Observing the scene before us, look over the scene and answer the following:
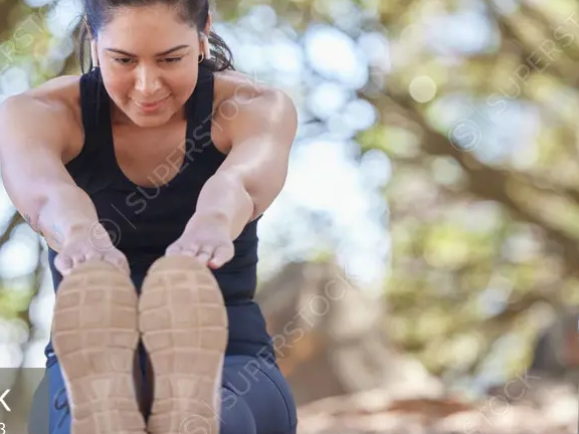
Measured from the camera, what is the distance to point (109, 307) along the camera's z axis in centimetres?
363

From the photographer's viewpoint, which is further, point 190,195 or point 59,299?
point 190,195

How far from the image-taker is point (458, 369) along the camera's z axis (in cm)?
1853

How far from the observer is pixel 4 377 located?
51.8 feet

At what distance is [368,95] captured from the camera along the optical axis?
48.8 feet

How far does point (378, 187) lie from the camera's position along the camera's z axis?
16629 mm

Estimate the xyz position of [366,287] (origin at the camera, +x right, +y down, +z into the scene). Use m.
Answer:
(0.53, 0.49, 17.61)

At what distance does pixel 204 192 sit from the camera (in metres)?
4.08

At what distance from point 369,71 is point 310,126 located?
781 millimetres

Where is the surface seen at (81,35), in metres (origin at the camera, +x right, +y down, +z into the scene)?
(-0.40, -0.35, 4.98)

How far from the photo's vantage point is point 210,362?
370 centimetres

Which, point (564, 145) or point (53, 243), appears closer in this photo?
point (53, 243)

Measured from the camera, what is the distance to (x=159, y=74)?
422 centimetres

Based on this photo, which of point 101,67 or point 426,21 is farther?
point 426,21

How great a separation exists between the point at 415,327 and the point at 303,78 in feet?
15.1

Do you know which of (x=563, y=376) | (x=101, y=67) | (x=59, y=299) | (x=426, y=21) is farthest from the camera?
(x=426, y=21)

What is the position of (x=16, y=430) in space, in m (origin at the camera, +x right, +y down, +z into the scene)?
(-1.45, 1.14, 13.70)

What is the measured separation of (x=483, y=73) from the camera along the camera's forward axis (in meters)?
16.1

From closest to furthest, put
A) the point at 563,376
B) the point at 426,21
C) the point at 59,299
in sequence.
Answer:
the point at 59,299, the point at 563,376, the point at 426,21

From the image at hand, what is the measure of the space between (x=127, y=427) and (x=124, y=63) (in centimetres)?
81

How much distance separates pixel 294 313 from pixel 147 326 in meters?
9.75

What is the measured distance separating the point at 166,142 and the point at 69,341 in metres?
1.03

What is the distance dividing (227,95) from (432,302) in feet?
46.3
